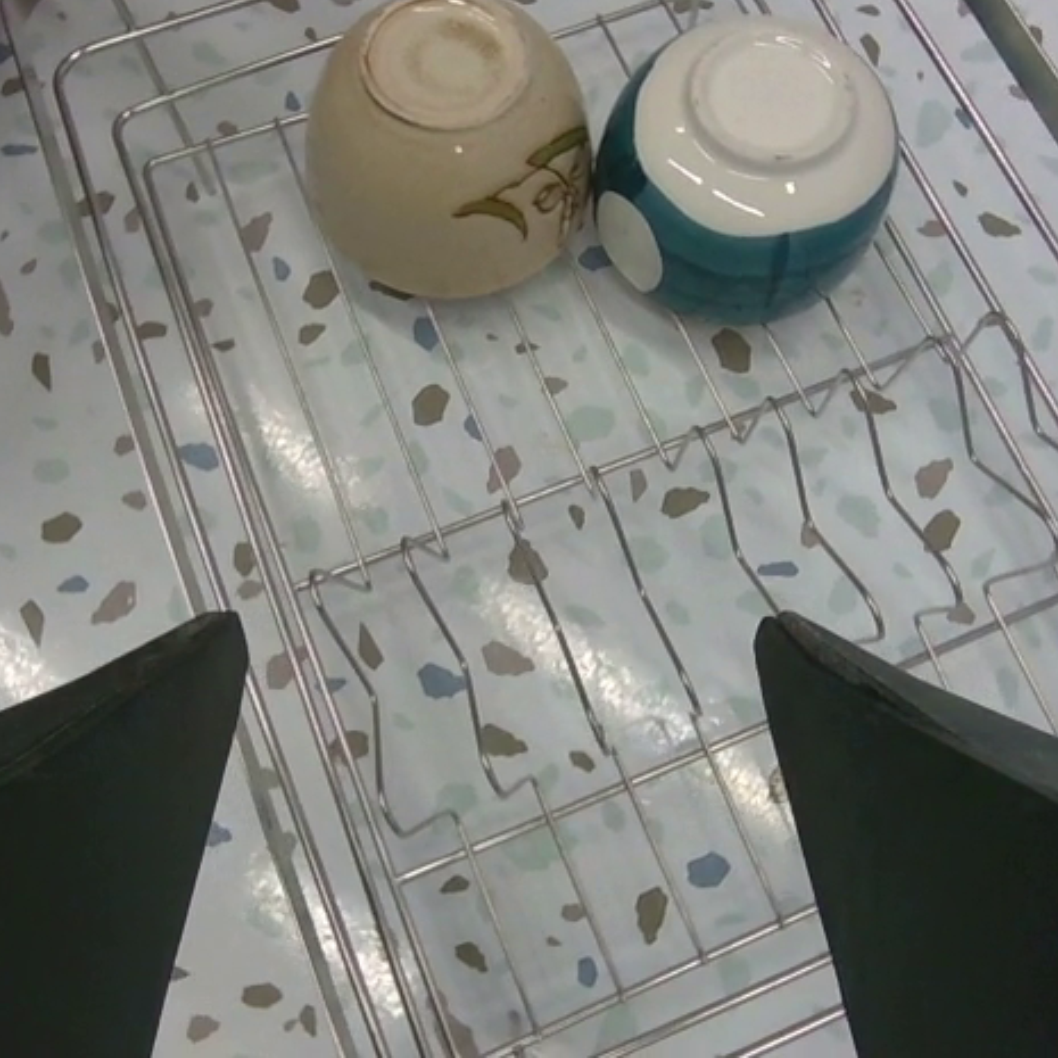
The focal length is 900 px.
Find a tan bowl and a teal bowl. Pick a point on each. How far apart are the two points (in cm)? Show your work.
Tan bowl: pixel (449, 126), depth ≈ 30.1 cm
Teal bowl: pixel (747, 153), depth ≈ 29.9 cm
Offset across the image ≈ 10.1 cm
Depth offset = 30.1 - 29.9 = 0.2 cm
Distance = √(offset across the image² + depth offset²) = √(10.1² + 0.2²) = 10.1 cm
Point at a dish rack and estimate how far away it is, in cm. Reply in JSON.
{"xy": [503, 524], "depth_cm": 36.0}
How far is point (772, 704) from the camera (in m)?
0.143
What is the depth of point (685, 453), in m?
0.368
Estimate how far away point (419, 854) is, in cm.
32.9
